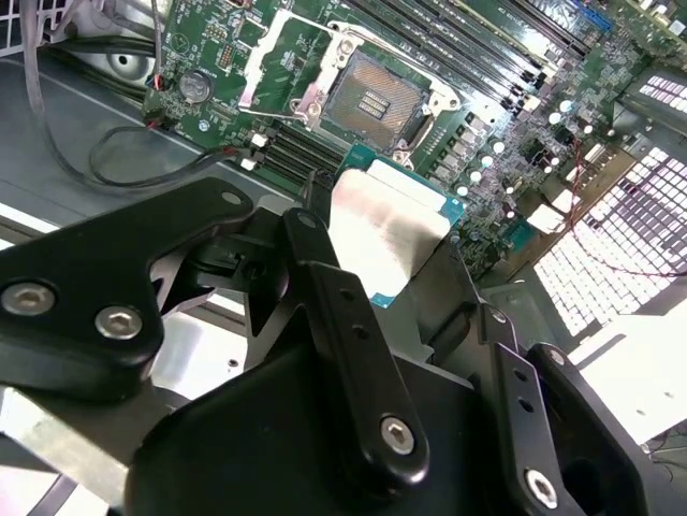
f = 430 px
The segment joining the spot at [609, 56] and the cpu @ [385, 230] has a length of 0.235 meters.
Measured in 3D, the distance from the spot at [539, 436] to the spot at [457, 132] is 0.261 meters.
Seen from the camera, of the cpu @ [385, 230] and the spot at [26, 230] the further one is the spot at [26, 230].
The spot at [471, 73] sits 0.281 meters from the camera.
